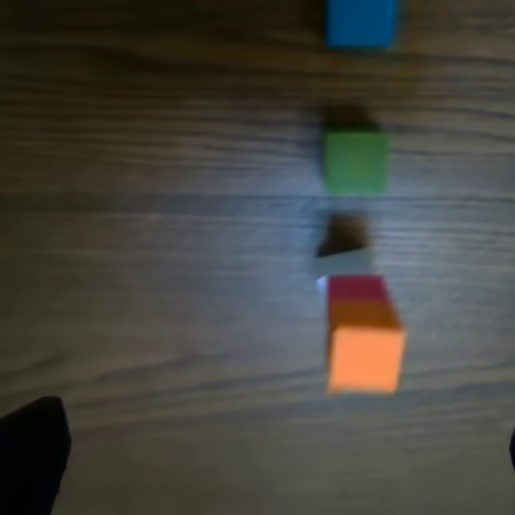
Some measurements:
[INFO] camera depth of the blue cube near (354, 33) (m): 0.176
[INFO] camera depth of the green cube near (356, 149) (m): 0.190
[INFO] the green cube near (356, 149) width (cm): 2.6
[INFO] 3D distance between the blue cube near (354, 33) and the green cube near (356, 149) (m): 0.043
